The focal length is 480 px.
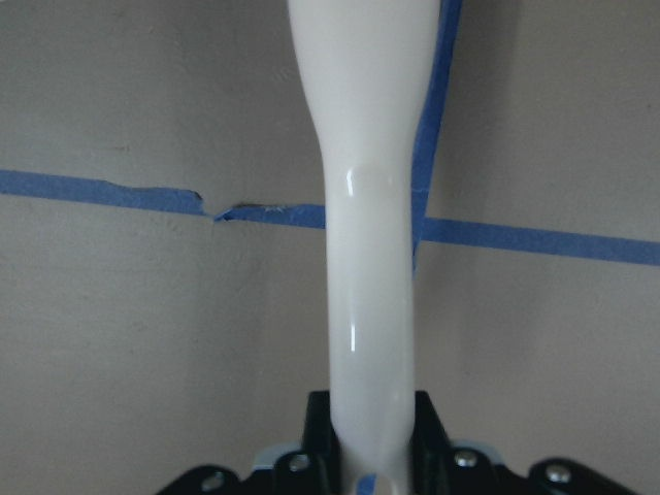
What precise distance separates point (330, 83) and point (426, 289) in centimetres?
10.3

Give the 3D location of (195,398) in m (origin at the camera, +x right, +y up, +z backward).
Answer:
(-0.063, -0.070, -0.222)

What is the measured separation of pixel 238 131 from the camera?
0.180 meters

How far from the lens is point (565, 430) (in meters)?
0.222

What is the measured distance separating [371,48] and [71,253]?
15.0 cm

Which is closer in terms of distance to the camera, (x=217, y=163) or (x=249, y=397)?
(x=217, y=163)

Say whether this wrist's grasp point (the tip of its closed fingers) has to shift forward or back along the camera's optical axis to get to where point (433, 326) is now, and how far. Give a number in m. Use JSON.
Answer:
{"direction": "forward", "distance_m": 0.045}

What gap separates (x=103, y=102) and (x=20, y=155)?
0.041m

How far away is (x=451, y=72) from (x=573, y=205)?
0.232 feet

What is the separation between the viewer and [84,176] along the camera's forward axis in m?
0.187

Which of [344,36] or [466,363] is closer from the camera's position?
[344,36]

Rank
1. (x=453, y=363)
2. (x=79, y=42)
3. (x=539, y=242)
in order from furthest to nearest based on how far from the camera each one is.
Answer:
(x=453, y=363) → (x=539, y=242) → (x=79, y=42)

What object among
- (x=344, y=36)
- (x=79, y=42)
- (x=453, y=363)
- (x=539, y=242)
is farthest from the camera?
(x=453, y=363)

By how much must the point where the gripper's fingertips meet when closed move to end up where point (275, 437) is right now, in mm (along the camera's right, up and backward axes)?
(-39, -33, -68)

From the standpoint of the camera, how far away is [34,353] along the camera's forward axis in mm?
216

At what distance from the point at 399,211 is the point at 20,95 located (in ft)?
0.494

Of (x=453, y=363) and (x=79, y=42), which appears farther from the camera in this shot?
(x=453, y=363)

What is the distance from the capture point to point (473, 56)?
0.168 m

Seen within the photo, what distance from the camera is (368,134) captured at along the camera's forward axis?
4.93 inches

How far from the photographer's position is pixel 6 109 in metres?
0.179

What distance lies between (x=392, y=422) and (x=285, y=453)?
3.1 cm

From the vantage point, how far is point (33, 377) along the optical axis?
0.724ft

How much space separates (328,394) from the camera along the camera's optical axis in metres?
0.155

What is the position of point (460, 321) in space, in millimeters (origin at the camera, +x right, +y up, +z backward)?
(55, -31, -204)

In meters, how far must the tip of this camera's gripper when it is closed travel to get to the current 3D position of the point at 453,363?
0.066

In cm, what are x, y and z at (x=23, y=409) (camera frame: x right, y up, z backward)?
(-14.7, -7.7, -22.7)

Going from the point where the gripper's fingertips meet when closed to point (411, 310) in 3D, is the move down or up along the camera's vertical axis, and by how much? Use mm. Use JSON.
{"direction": "up", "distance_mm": 41}
